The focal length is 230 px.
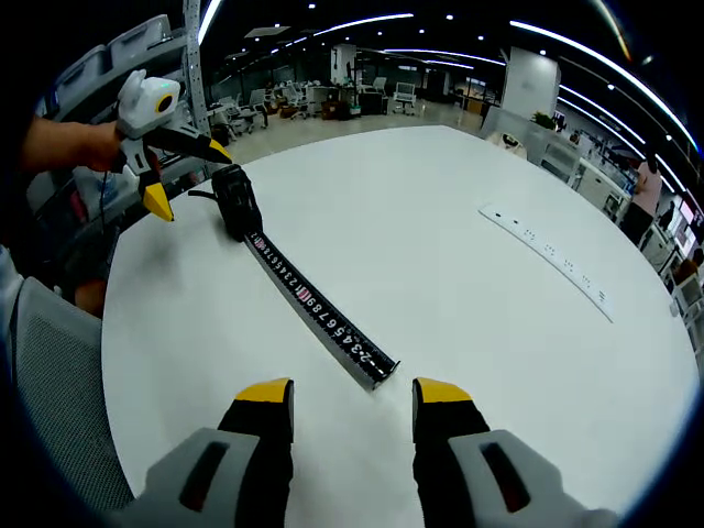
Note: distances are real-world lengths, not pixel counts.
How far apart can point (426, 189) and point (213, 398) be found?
385 millimetres

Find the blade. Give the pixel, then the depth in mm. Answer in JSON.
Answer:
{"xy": [318, 307], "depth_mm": 188}

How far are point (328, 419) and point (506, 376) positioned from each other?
0.499ft

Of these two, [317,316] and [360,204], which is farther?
[360,204]

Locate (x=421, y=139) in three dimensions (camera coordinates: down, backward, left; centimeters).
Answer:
(-36.2, -54.7, -17.8)

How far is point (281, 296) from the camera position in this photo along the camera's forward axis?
20.9 centimetres

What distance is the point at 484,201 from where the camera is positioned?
338 mm

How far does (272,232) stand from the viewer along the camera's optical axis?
0.270m

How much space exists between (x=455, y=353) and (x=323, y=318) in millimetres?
114

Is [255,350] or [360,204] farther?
[360,204]

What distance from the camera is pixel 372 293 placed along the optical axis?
0.214 m

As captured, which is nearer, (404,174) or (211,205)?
(211,205)

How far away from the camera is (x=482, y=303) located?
207mm

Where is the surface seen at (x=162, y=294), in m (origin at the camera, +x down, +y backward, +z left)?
(0.027, -0.203, 0.231)

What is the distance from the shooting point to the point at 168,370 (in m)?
0.149

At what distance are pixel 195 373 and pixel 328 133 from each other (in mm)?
3305

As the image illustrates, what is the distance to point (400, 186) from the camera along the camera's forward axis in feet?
1.142

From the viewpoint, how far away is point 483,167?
0.446 meters
